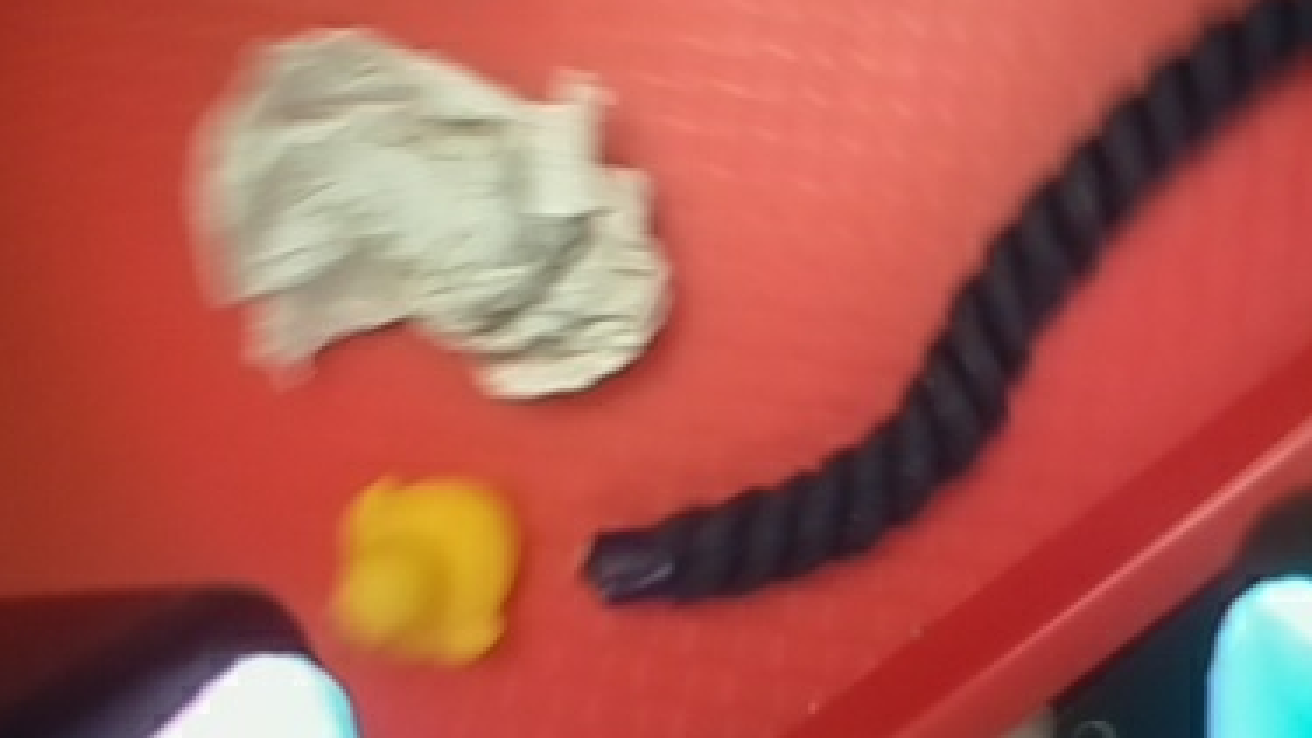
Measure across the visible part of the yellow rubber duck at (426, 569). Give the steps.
Physical size ≈ 3.6 cm
Edge pixels: (418, 657), (436, 480)
Apparent size = sqrt((436 - 418)^2 + (657 - 480)^2) = 178 px
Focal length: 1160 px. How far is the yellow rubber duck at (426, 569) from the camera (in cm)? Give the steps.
Depth = focal length * physical size / apparent size = 1160 * 3.6 / 178 = 23.5 cm
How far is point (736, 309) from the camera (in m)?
0.235
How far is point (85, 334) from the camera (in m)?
0.253
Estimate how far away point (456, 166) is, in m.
0.228
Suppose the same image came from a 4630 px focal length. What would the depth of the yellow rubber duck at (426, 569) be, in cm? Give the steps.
Depth = focal length * physical size / apparent size = 4630 * 3.6 / 178 = 93.6 cm
